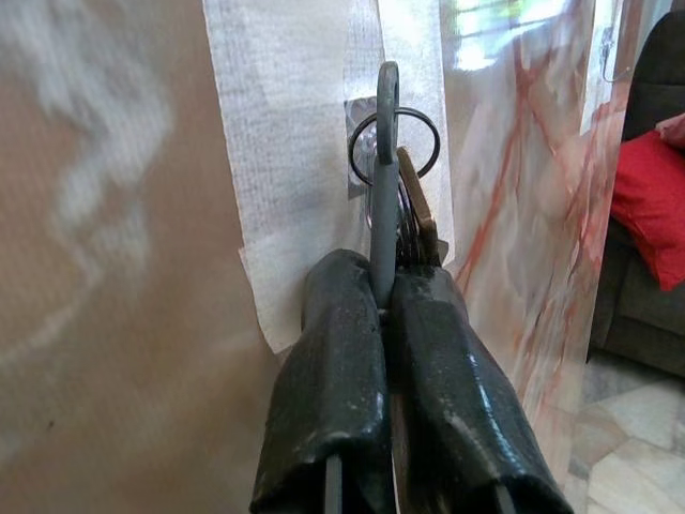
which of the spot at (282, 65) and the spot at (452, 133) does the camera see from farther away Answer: The spot at (452, 133)
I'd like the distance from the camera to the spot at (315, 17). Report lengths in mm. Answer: About 90 millimetres
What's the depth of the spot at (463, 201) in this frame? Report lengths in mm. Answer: About 162 millimetres
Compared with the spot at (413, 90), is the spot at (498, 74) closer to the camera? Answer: Nope
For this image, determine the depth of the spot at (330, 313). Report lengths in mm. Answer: About 85 millimetres
